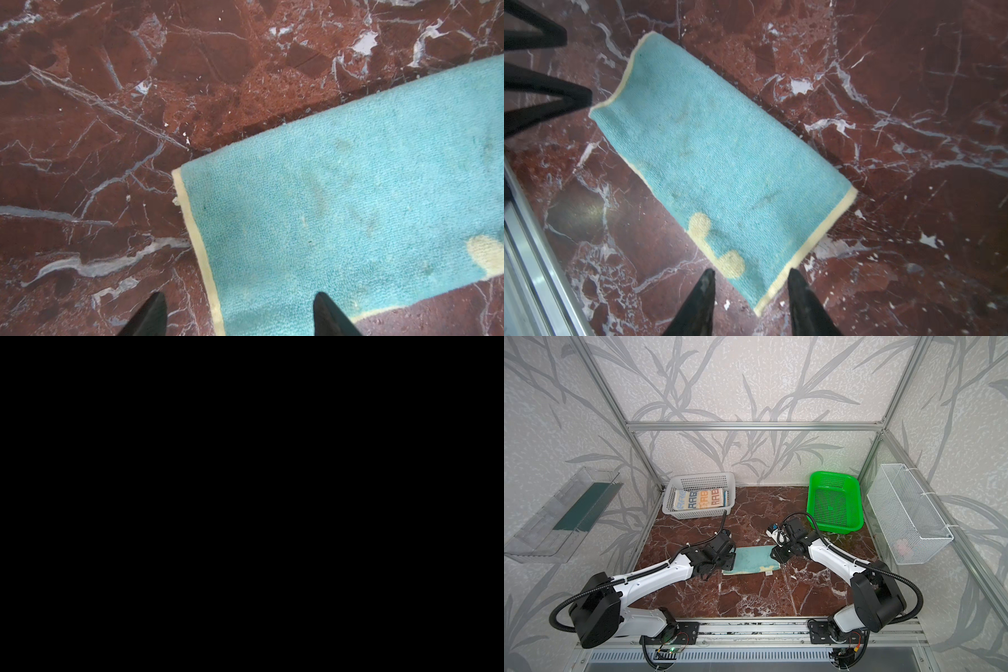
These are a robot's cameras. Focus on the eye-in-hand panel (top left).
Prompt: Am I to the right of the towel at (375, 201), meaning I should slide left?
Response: no

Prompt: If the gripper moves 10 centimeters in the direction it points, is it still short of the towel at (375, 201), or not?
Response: no

